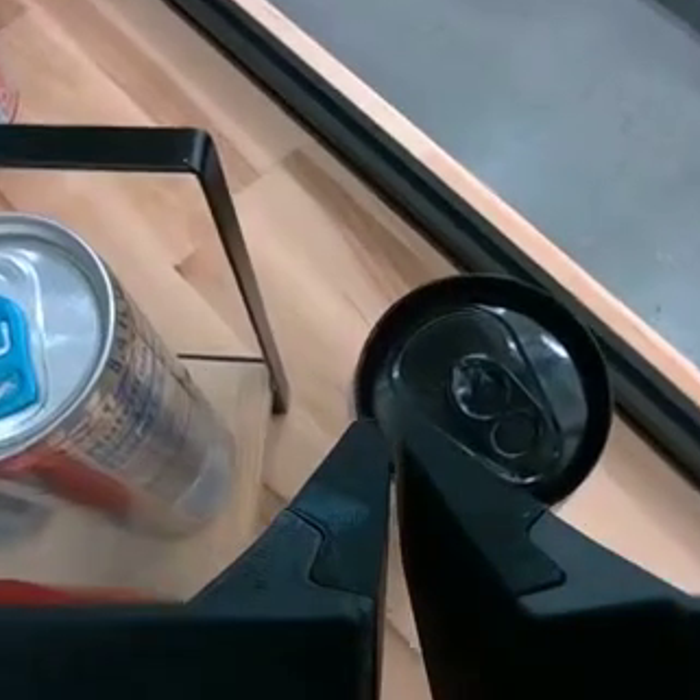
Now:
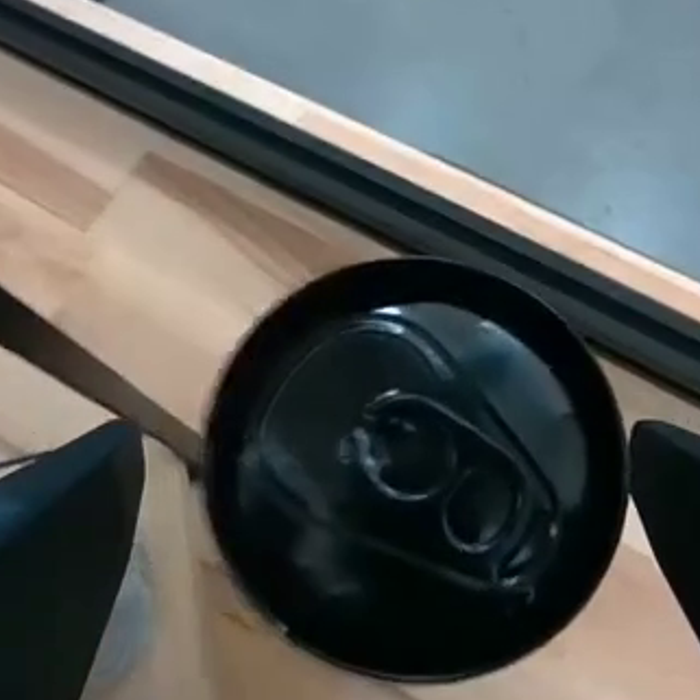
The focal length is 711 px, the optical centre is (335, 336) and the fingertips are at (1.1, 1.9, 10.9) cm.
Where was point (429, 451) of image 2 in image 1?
[494, 394]
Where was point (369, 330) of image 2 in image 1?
[476, 315]
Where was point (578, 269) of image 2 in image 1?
[620, 341]
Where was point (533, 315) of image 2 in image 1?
[579, 336]
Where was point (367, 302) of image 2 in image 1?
[476, 299]
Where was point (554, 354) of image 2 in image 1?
[583, 363]
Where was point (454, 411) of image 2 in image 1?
[516, 376]
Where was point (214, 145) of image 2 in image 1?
[355, 159]
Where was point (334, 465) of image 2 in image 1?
[434, 387]
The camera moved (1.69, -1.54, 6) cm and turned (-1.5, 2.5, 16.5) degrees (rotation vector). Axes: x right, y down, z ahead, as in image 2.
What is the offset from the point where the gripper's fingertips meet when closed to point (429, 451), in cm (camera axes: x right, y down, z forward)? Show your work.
Match in image 1: (494, 394)
Lens distortion: small
Without the rotation = (494, 394) rotated by (1.5, -2.5, -16.5) degrees = (469, 332)
Parallax in y = 332 − 451 = -119 px
Pixels from centre = 332 − 336 = -4 px
Depth = (focal length × move down − pixels from centre × move ahead) / parallax = (711 × (-1.54) − (-4) × 6) / (-119) = (-1094.94 − (-24)) / (-119) = -1070.94 / (-119) = 9.0 cm
Right of the camera = (x − centre x) × depth / focal length = (429 − 335) × 9.0 / 711 = 1.2 cm
Down from the camera = (y − centre y) × depth / focal length = (451 − 336) × 9.0 / 711 = 1.5 cm
From the fingertips = (right, down, depth) − fingertips = (1.2, 1.5, 9.0) − (1.1, 1.9, 10.9) = (0.1, -0.4, -1.9) cm
Would the fingertips close on that exact spot? maybe
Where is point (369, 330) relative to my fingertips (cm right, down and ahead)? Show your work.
Match in image 1: (476, 315)
Lens distortion: small
Without the rotation = (476, 315) rotated by (1.5, -2.5, -16.5) degrees = (430, 262)
Parallax in y = 262 − 330 = -68 px
Pixels from centre = 262 − 336 = -74 px
Depth = (focal length × move down − pixels from centre × move ahead) / parallax = (711 × (-1.54) − (-74) × 6) / (-68) = (-1094.94 − (-444)) / (-68) = -650.94 / (-68) = 9.6 cm
Right of the camera = (x − centre x) × depth / focal length = (369 − 335) × 9.6 / 711 = 0.5 cm
Down from the camera = (y − centre y) × depth / focal length = (330 − 336) × 9.6 / 711 = -0.1 cm
From the fingertips = (right, down, depth) − fingertips = (0.5, -0.1, 9.6) − (1.1, 1.9, 10.9) = (-0.6, -2.0, -1.3) cm
Would the fingertips close on that exact spot? no
